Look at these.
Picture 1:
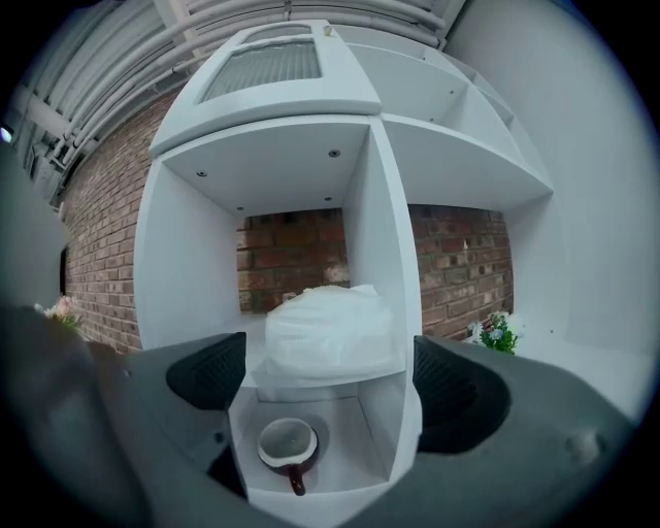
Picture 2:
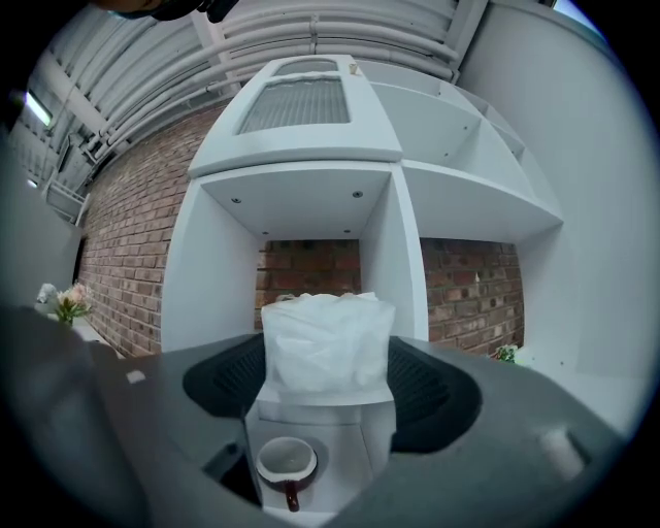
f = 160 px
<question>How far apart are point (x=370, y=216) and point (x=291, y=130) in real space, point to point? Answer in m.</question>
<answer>0.180</answer>
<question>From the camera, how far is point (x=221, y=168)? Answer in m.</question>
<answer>0.166</answer>
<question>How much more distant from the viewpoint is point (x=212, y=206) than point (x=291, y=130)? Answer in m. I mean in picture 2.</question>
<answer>0.030</answer>
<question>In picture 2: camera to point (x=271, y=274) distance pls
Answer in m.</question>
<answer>0.450</answer>
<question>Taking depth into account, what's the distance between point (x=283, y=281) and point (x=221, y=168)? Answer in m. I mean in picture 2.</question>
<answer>0.336</answer>
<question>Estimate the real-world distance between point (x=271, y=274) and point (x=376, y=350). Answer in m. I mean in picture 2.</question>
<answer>0.415</answer>
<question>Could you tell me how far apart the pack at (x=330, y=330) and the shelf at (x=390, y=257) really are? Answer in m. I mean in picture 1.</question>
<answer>0.082</answer>
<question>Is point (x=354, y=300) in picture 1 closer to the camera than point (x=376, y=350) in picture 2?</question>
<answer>no</answer>
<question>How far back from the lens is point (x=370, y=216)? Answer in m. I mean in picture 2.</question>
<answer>0.261</answer>
